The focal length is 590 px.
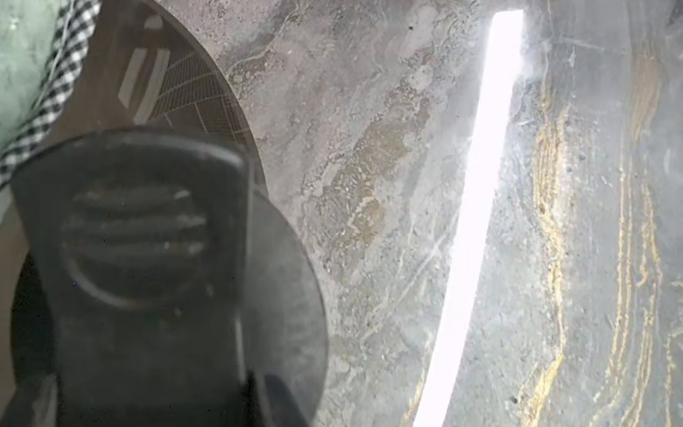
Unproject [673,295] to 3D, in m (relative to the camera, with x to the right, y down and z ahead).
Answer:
(0.166, 0.034, 0.398)

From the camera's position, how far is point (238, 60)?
381 millimetres

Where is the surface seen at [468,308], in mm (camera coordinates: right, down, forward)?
(63, 45, 381)

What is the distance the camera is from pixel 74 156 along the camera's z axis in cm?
7.9

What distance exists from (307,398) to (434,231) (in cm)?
28.9

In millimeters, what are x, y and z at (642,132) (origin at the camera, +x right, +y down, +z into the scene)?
(166, -50, 409)

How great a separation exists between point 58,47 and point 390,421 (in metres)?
0.305

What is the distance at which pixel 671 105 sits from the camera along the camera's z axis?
0.414 meters

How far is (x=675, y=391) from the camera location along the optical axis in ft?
1.277

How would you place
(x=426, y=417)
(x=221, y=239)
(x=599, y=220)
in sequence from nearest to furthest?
(x=221, y=239), (x=426, y=417), (x=599, y=220)

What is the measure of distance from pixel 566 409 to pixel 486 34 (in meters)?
0.200

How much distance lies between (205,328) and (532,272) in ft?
1.061

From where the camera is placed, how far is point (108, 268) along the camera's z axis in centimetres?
8.3

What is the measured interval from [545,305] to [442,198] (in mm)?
72

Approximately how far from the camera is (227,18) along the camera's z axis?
38.3 cm

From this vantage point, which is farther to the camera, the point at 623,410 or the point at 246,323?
the point at 623,410

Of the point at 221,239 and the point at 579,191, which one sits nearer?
the point at 221,239

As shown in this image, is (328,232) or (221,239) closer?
(221,239)

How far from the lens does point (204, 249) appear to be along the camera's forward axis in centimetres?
8.6

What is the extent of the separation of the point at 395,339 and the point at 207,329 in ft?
0.960

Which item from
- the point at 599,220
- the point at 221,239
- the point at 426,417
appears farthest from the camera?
the point at 599,220

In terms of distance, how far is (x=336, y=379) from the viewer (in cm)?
36.6

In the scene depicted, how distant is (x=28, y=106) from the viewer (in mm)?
104
